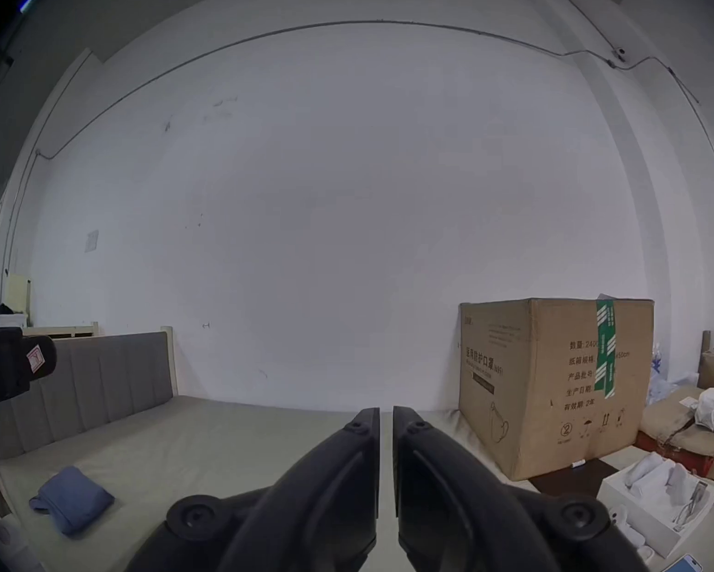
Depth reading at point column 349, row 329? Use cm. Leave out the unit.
116
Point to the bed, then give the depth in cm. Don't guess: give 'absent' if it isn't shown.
column 210, row 443, 71 centimetres
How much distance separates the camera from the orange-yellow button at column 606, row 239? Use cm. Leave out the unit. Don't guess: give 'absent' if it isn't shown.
absent
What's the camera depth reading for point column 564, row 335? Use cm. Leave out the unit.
50
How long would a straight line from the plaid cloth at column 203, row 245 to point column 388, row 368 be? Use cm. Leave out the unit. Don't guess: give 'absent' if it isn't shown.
absent
